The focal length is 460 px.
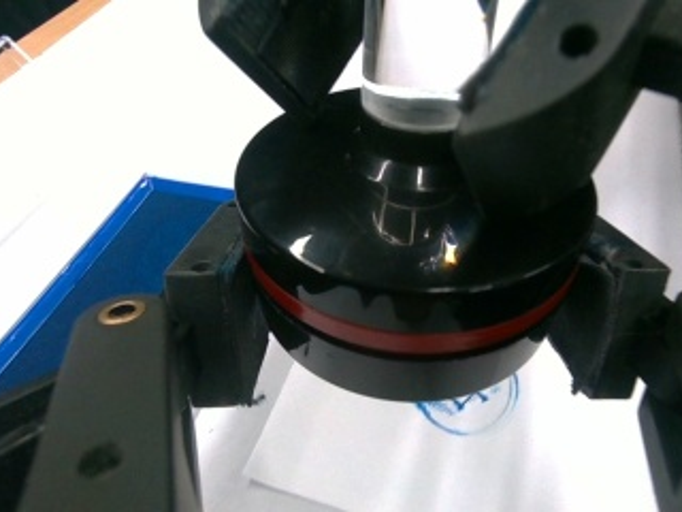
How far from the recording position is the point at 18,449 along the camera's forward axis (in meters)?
0.064

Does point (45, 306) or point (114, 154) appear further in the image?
point (114, 154)

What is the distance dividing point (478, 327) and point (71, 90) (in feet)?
1.321

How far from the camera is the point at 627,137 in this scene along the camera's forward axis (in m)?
0.243

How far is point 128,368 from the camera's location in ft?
0.208

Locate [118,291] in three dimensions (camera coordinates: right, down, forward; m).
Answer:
(-0.100, 0.016, 0.215)

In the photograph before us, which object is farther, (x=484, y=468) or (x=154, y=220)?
(x=154, y=220)

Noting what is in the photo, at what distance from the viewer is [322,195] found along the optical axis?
0.268 feet

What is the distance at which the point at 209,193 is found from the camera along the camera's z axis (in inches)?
9.68

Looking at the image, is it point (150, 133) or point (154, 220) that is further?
point (150, 133)

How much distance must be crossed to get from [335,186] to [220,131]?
0.245 metres

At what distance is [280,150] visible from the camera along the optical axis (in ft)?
0.302

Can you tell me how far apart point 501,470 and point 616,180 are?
158 mm

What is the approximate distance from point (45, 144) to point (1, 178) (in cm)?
3.6

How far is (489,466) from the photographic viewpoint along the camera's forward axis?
15.6 centimetres

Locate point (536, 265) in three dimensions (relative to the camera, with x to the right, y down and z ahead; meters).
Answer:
(0.030, 0.001, 0.069)

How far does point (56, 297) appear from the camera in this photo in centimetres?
21.6
